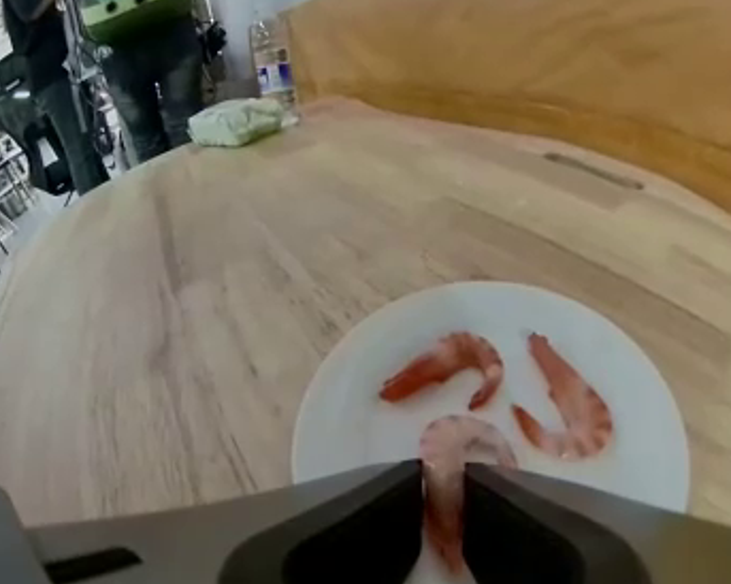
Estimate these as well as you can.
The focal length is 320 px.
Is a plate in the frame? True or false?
True.
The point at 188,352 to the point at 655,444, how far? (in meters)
The distance of the point at 188,352 from the point at 655,444 is about 0.246 m.
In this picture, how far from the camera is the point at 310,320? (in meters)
The picture puts the point at 310,320 at a depth of 0.190 m.
